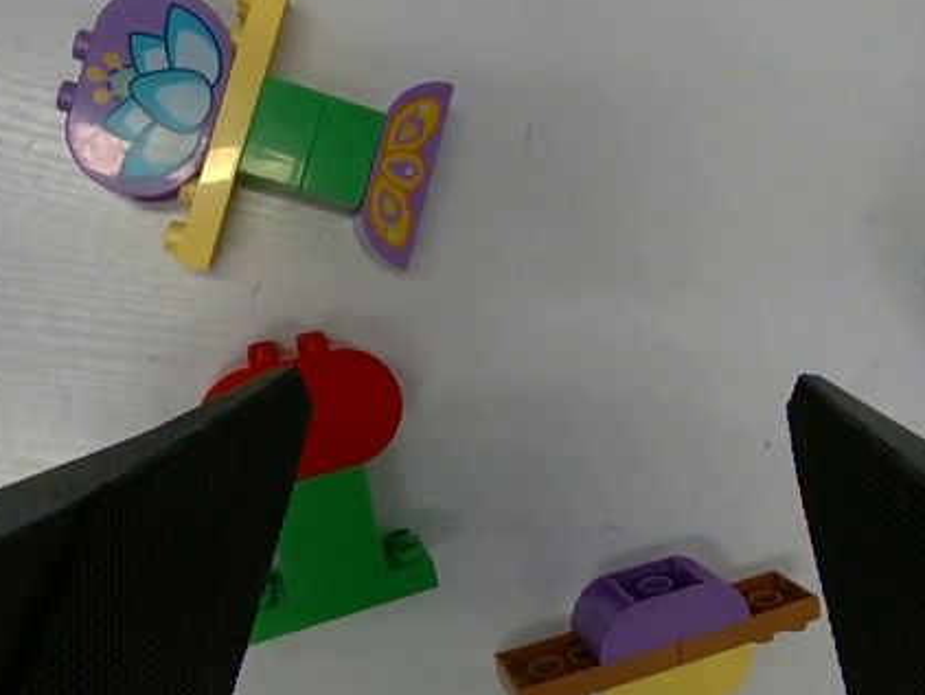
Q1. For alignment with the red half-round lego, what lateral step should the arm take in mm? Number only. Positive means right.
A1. -67

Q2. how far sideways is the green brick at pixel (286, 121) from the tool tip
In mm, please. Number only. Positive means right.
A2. -87

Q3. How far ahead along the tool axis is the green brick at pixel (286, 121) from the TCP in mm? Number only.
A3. 126

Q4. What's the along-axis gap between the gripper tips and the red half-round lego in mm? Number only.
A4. 67

